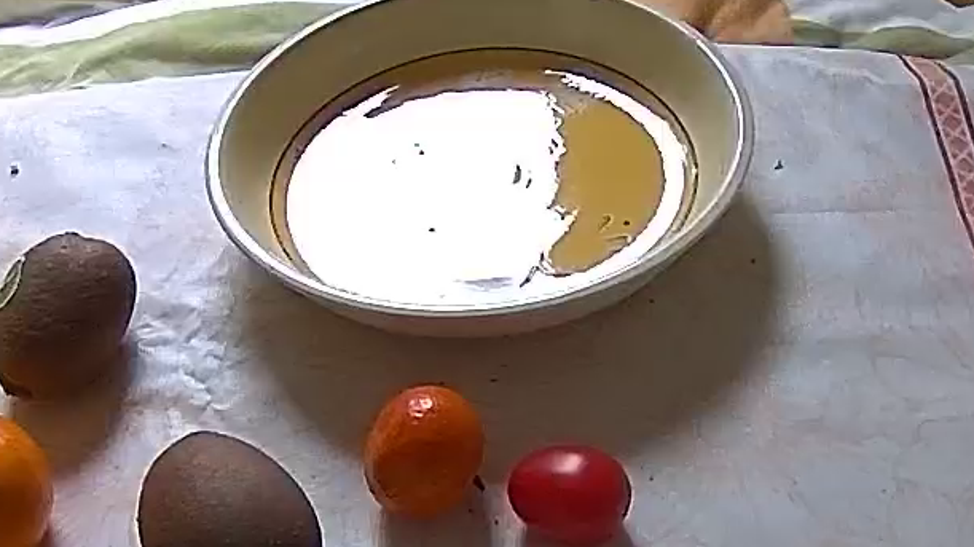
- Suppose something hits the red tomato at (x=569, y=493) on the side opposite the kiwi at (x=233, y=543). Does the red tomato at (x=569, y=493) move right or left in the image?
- Left.
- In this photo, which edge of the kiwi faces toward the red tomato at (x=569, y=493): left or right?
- Right.
